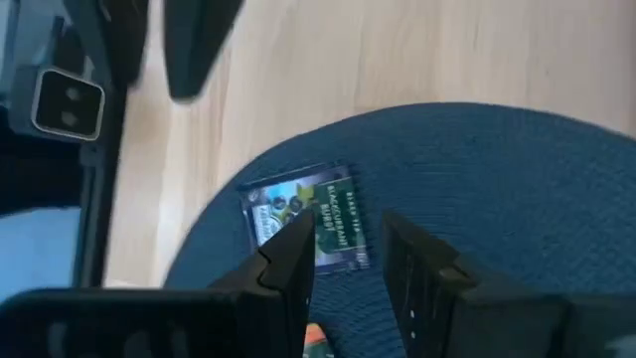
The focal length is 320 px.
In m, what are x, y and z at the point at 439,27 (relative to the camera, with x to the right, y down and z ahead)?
(0.074, -0.090, 0.194)

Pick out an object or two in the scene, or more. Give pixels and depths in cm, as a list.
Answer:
- black mat [517,179]: 17.3 cm
- dark sachet [340,221]: 19.5 cm

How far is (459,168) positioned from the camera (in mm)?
182

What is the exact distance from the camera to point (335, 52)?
211mm

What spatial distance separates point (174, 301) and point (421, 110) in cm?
18.3

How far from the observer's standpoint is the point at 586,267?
0.529ft

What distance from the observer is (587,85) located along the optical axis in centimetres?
16.9

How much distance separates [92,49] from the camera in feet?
0.29

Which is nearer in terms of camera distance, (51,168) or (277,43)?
(277,43)

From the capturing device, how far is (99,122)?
24.3 cm

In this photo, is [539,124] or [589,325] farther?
[539,124]

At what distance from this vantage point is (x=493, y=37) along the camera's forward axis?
0.18 meters

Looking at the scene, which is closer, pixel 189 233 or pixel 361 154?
pixel 361 154

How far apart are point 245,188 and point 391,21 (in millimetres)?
142

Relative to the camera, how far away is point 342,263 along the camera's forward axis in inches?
7.64

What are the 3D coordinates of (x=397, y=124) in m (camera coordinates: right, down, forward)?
(0.048, -0.032, 0.194)

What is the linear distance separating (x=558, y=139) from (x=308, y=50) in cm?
15.6

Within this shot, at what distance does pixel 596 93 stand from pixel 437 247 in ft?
0.52
